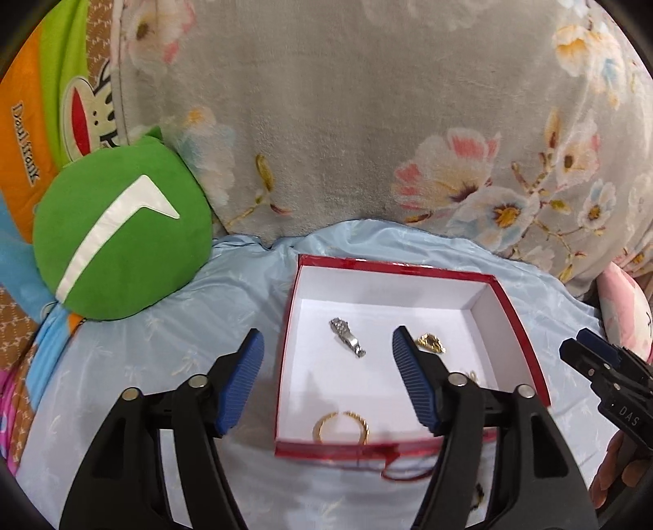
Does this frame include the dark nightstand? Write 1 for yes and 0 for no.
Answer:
0
Point to the red box, then give the depth in centimeters.
Answer:
(518, 327), 28.3 centimetres
Say whether the spot at pixel (210, 290) is located less than 20 centimetres from the camera that shot this. Write 1 for yes and 0 for no.
Answer:
0
checking depth order, the spot at pixel (419, 457) or the spot at pixel (431, 121) nearer the camera?
Answer:
The spot at pixel (419, 457)
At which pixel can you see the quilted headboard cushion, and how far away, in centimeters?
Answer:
Not in frame
Find the green round cushion. Give the pixel, then the depth in centimeters.
Answer:
(123, 245), 29.2 centimetres
